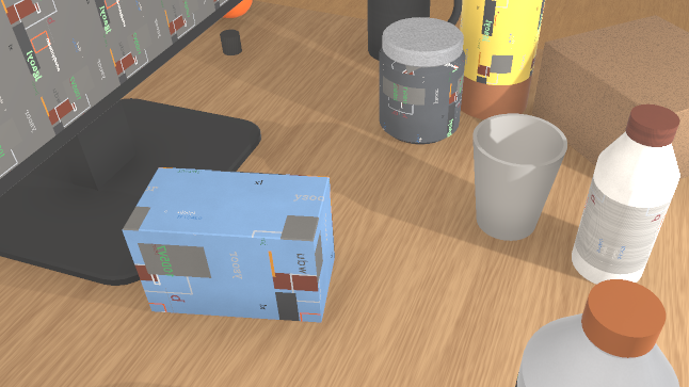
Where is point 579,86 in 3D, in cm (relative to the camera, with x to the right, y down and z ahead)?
(21.1, -9.6, 55.4)

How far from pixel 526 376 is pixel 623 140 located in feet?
0.659

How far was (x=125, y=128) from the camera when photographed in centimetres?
56.5

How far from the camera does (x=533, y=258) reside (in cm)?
47.8

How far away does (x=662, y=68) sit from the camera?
0.537 m

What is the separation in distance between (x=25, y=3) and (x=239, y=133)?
21.6cm

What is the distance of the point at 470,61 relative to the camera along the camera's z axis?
601mm

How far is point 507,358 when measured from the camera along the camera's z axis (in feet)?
1.340

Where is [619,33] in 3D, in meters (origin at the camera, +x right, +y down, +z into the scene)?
(0.263, -0.153, 0.591)

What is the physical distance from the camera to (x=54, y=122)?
475 millimetres

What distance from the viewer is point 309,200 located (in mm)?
418

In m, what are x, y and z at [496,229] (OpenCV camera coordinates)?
(0.120, 0.029, 0.489)

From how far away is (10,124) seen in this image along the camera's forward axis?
0.439 meters

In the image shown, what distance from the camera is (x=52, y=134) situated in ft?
1.560
